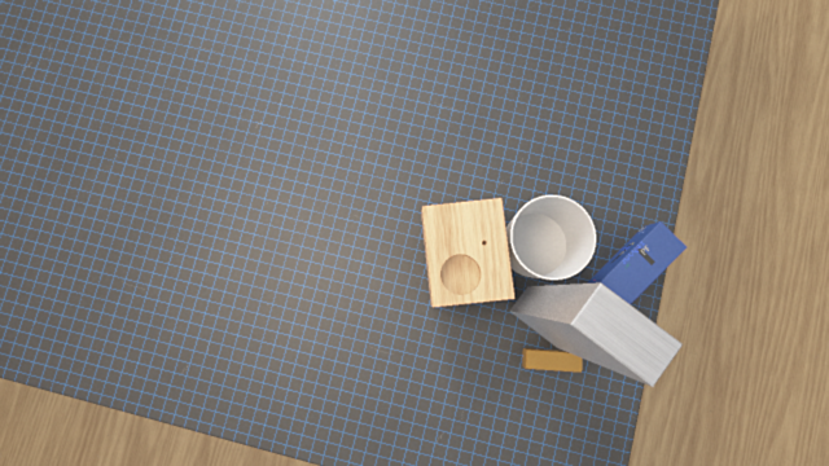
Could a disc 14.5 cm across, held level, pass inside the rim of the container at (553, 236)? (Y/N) N
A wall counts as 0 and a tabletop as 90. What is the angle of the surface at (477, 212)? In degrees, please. 90
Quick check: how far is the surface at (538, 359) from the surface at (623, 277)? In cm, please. 10.7
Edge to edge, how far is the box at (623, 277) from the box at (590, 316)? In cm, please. 2.0
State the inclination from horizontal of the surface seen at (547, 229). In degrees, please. 0
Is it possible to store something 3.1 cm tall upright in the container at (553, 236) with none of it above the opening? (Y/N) Y
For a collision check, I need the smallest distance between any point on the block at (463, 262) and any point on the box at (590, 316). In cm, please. 1.5
